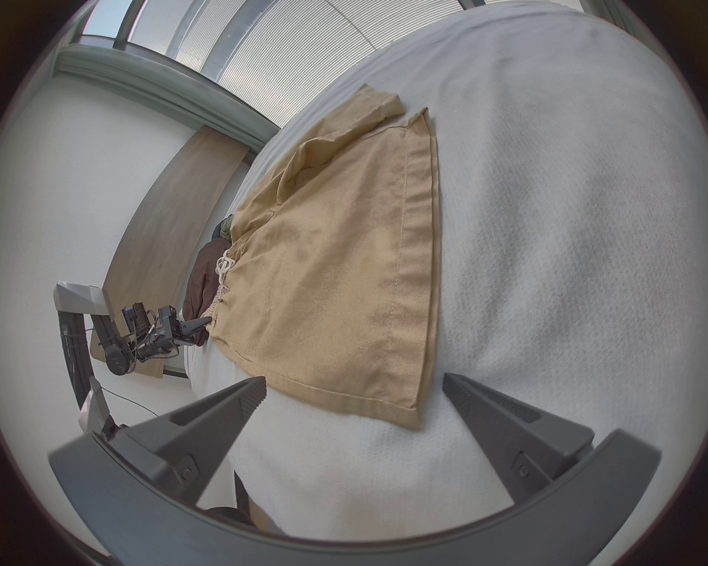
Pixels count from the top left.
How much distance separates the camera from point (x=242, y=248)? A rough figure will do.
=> The camera is 14in from point (x=242, y=248).
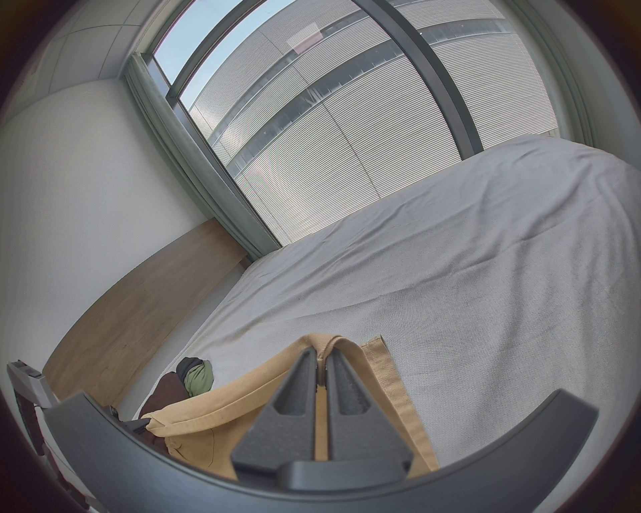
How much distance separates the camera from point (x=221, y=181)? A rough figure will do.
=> The camera is 40in from point (x=221, y=181).
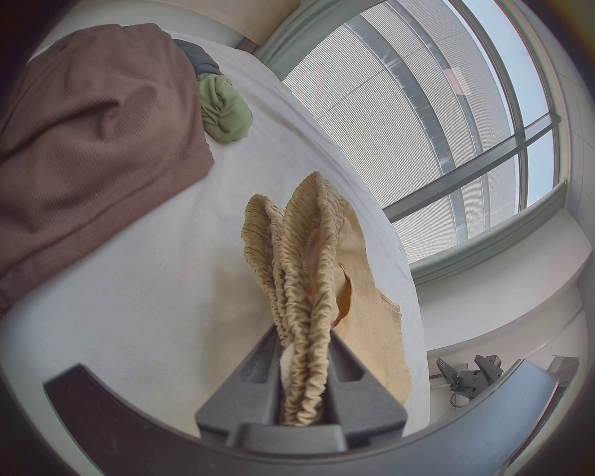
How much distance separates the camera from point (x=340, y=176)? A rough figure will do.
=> The camera is 21in from point (x=340, y=176).
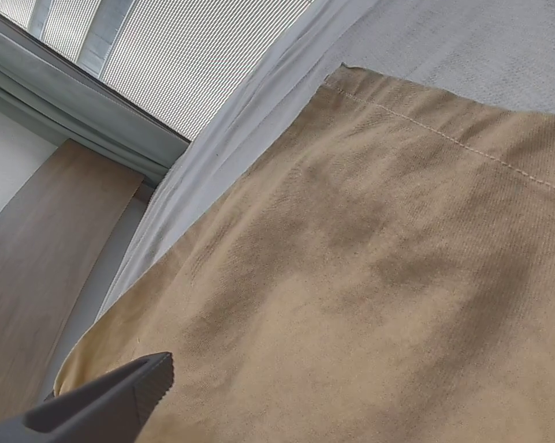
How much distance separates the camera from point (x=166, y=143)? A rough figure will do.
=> The camera is 47in from point (x=166, y=143).
